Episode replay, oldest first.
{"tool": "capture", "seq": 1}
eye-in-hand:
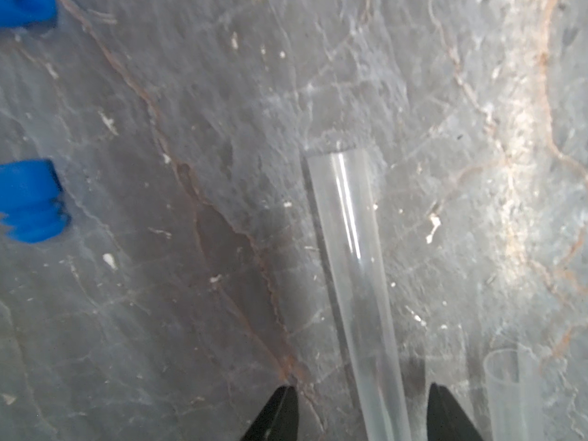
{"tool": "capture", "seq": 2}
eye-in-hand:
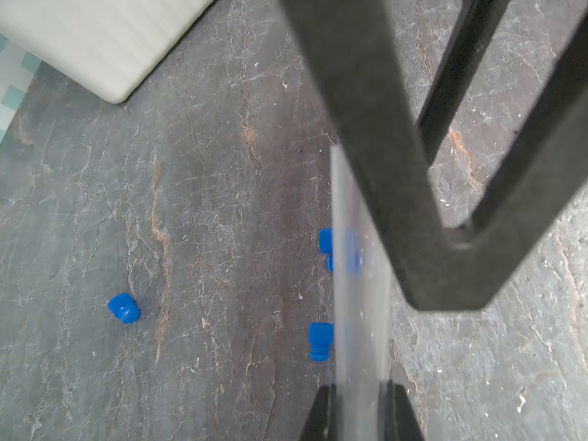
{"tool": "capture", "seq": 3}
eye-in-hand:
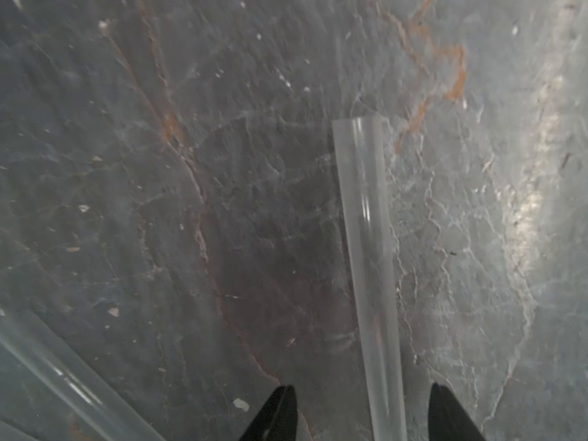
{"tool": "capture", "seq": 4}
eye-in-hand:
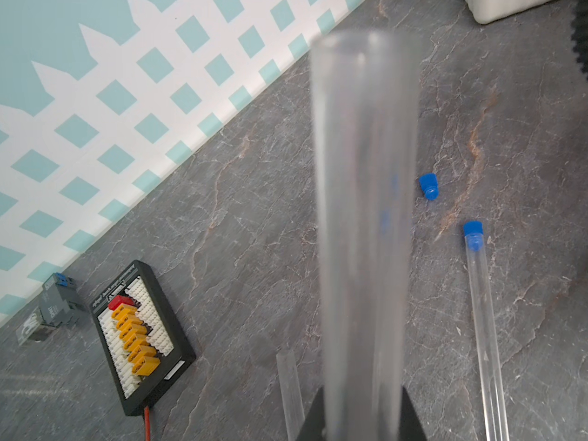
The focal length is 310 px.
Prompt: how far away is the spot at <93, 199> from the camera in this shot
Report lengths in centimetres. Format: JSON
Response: {"result_cm": 50.2}

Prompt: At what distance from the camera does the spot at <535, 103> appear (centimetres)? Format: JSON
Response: {"result_cm": 27.1}

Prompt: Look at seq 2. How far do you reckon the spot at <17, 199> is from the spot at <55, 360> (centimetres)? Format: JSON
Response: {"result_cm": 20.5}

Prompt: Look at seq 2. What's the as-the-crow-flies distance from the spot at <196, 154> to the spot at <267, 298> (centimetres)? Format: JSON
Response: {"result_cm": 15.8}

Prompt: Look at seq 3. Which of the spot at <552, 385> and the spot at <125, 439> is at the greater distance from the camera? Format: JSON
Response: {"result": "spot at <125, 439>"}

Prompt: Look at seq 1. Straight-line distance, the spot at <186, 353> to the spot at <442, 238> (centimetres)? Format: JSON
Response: {"result_cm": 9.3}

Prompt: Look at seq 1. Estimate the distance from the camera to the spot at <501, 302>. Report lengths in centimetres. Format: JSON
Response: {"result_cm": 8.4}

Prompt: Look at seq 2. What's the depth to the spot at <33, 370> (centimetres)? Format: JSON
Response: {"result_cm": 31.4}

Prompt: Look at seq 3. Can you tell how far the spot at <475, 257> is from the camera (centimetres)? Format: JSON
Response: {"result_cm": 9.8}

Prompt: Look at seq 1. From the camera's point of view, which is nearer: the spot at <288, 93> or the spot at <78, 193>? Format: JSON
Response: {"result": "spot at <288, 93>"}

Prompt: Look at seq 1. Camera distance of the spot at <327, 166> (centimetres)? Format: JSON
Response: {"result_cm": 8.8}

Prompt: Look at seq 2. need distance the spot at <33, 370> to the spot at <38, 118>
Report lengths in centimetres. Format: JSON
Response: {"result_cm": 30.0}

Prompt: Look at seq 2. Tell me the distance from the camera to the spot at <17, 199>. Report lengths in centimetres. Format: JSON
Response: {"result_cm": 42.5}

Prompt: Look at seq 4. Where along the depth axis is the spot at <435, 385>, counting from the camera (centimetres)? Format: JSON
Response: {"result_cm": 21.2}

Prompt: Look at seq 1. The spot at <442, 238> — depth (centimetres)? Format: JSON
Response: {"result_cm": 8.4}

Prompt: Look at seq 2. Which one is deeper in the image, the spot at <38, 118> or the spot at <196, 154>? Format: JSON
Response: {"result": "spot at <38, 118>"}

